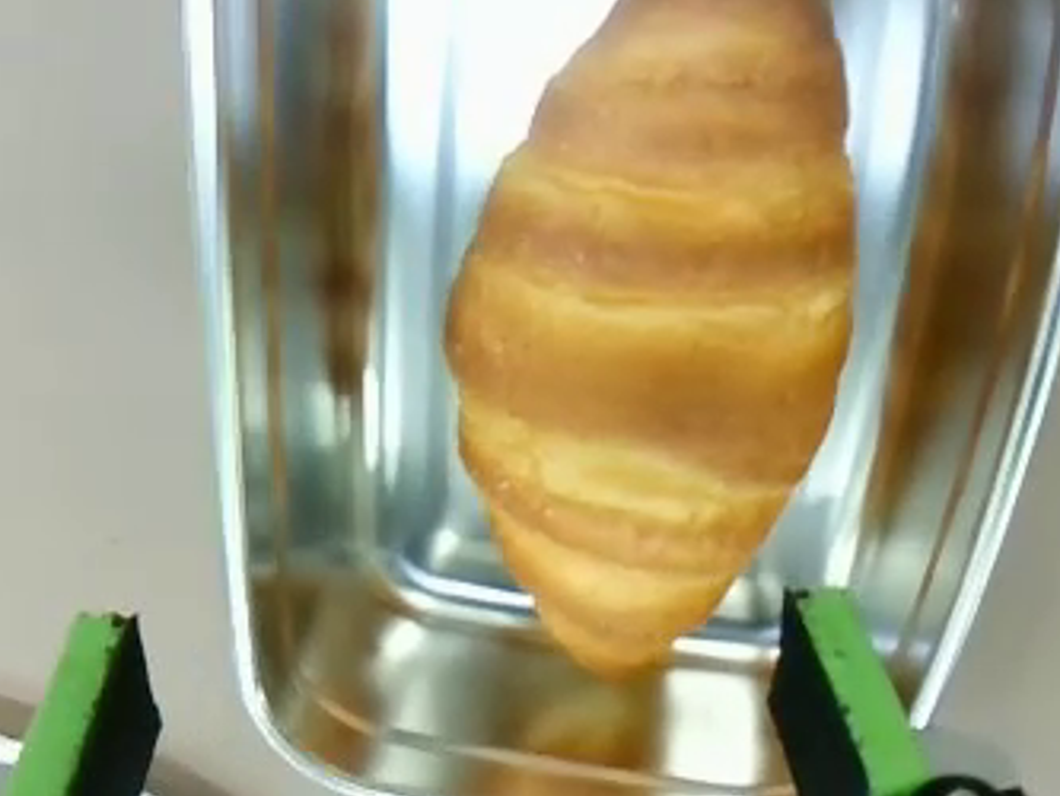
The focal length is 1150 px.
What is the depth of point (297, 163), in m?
0.193
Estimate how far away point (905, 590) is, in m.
0.193
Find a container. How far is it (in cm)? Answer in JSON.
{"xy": [284, 199], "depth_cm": 18.9}
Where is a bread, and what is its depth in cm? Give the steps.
Position in the image: (660, 281)
Edge pixels: (489, 198), (839, 373)
Apparent size = √((839 - 489)² + (373 - 198)²) = 391 px
True size ≈ 6.2 cm
Distance = focal length × true size / apparent size = 1150 × 6.2 / 391 = 18.2 cm
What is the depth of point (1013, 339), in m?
0.156
